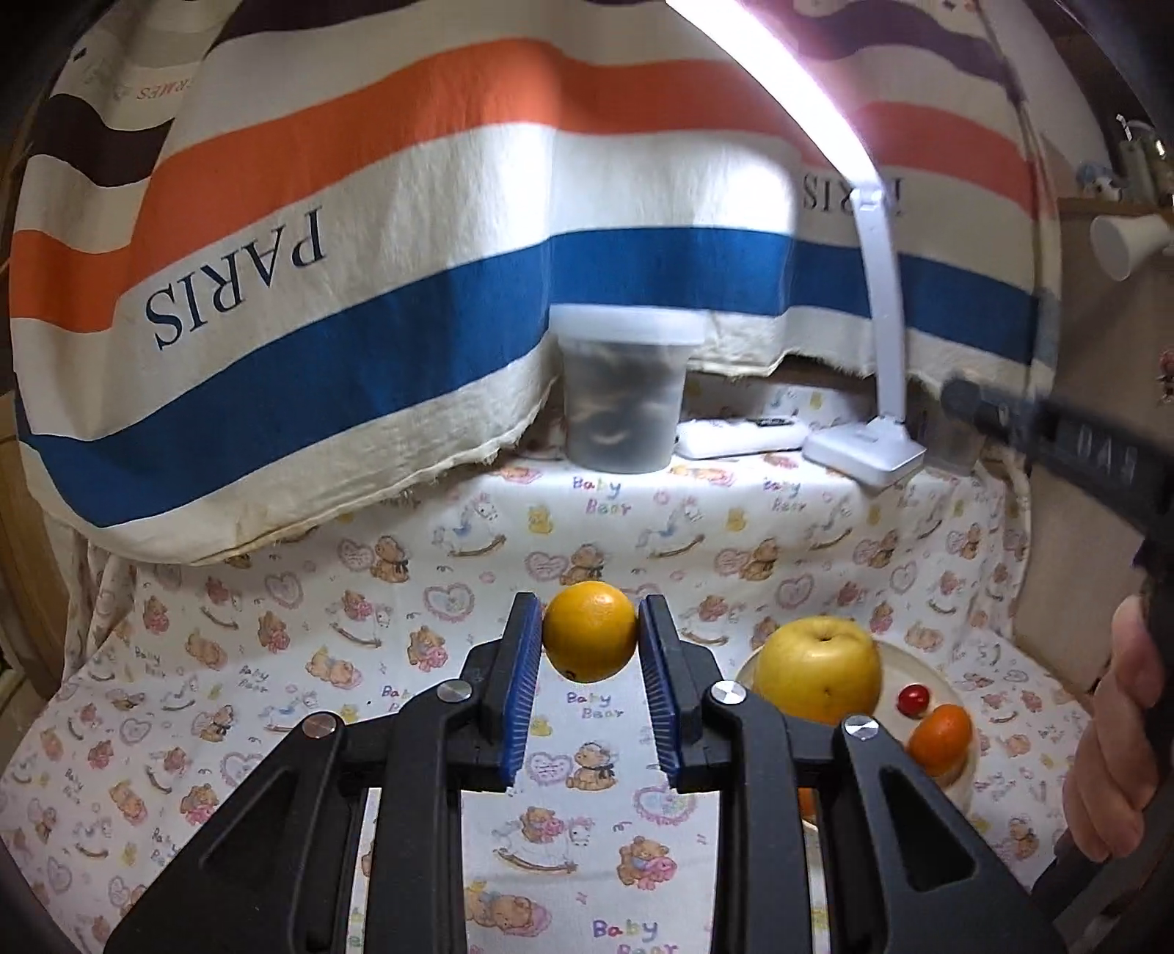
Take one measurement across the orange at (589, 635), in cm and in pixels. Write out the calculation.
True size ≈ 2.9 cm
Edge pixels: (589, 581), (589, 682)
Apparent size = 682 - 581 = 101 px
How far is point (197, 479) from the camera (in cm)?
19.8
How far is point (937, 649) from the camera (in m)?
0.33
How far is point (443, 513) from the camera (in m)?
0.27
